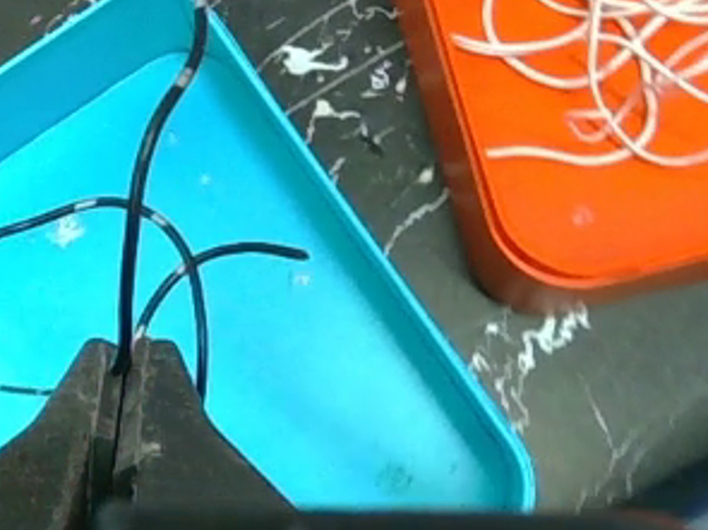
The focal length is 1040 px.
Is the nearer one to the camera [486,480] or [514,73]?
[486,480]

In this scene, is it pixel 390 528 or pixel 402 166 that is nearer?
pixel 390 528

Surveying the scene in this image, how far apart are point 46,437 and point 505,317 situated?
0.241 meters

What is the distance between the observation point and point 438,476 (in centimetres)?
31.6

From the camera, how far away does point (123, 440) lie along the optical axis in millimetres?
101

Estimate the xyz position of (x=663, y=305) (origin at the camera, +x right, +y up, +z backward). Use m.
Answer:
(0.090, -0.012, -0.329)

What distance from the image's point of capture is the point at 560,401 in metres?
0.323

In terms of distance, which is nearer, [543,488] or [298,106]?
[543,488]

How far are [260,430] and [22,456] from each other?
22.8 cm

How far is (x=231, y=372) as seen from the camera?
323 millimetres

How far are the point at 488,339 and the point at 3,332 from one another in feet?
0.501

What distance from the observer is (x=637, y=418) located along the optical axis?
1.057 ft

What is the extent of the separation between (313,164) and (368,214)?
61 millimetres

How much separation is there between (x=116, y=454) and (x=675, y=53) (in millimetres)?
279

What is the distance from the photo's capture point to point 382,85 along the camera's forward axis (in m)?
0.341

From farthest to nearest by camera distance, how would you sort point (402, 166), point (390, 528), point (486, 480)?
point (402, 166)
point (486, 480)
point (390, 528)

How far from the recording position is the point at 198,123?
0.336 meters

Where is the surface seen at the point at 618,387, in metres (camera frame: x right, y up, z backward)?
(0.076, -0.036, -0.324)

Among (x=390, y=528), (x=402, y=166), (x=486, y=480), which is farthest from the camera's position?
(x=402, y=166)

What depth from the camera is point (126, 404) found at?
0.371 ft

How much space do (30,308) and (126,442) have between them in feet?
0.792

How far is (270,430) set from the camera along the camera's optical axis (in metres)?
0.319

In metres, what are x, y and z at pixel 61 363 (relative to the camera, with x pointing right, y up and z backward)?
(-0.094, -0.032, -0.324)
